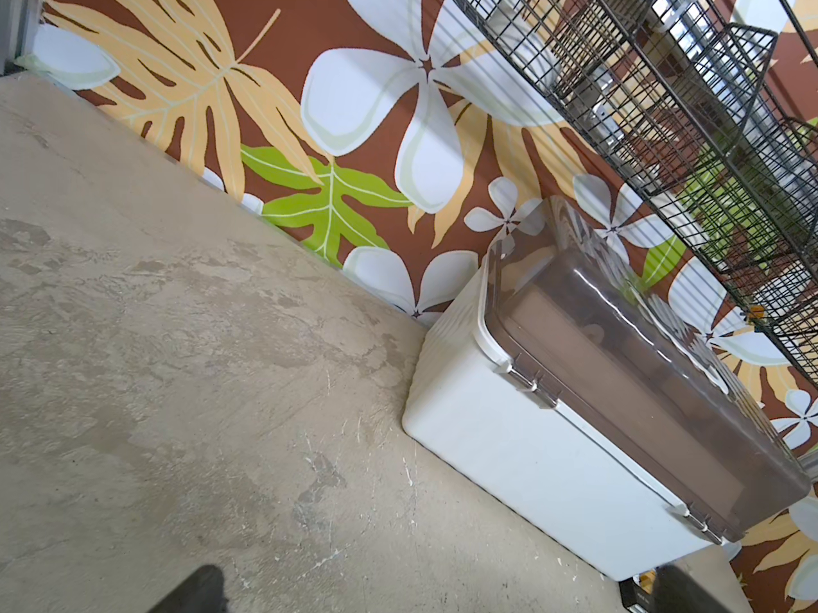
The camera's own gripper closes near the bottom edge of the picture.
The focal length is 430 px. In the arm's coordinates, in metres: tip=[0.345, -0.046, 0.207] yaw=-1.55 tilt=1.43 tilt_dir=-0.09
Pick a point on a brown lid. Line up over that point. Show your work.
Brown lid: pixel (605, 345)
Going straight down, the gripper lands: below the image
Gap right in the image ≈ 0.168 m
Gap up in the image ≈ 0.221 m
Image right, in the arm's axes = (cos(yaw), sin(yaw)) = (cos(-1.55), sin(-1.55)) = (0.021, -1.000)
Image up, in the arm's axes = (-sin(yaw), cos(yaw)) = (1.000, 0.021)
Move = gap right × image right + gap up × image up = 0.168 × (0.021, -1.000) + 0.221 × (1.000, 0.021) = (0.225, -0.163) m
New position = tip + move = (0.345, -0.046) + (0.225, -0.163) = (0.570, -0.209) m
Length of the move = √(0.225² + (-0.163)²) = 0.278 m
Lined up already (within 0.02 m)? 0.278 ≥ 0.02, so no
